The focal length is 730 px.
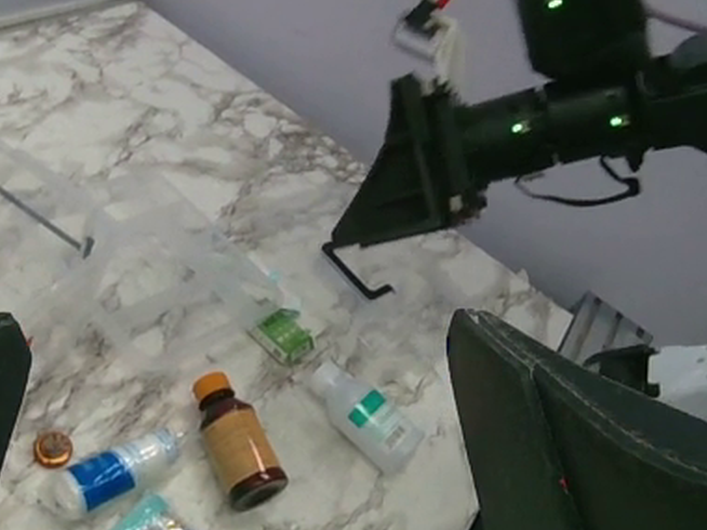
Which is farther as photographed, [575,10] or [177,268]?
[177,268]

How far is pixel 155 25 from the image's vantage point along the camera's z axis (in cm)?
94.8

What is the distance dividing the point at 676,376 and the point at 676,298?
335 mm

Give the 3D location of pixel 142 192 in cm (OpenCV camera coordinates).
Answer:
(-21.2, -7.3, 71.1)

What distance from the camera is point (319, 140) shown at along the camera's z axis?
3.019 ft

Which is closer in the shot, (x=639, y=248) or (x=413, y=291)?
(x=413, y=291)

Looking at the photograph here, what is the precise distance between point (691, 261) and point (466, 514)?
0.419 metres

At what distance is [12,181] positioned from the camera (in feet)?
2.106

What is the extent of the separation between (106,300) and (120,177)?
16.5 cm

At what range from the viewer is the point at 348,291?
29.40 inches

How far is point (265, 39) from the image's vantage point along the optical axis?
967 mm

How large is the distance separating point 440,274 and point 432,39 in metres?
0.360

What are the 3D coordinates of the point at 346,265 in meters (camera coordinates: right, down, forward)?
(-0.008, 0.000, 0.774)

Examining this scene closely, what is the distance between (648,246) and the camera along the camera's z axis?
864 millimetres

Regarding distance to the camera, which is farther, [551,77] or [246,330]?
[246,330]

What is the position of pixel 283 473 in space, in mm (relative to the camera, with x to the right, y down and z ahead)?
(-50, 147, 520)

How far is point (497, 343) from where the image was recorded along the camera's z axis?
0.126m

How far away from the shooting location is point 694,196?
816mm

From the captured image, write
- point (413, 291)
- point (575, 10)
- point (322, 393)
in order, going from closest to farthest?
point (575, 10)
point (322, 393)
point (413, 291)

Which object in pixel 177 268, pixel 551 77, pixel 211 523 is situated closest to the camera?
pixel 551 77

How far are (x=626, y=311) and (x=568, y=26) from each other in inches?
21.28

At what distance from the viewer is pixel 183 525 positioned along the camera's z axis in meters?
0.486

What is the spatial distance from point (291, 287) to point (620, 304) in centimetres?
42.8
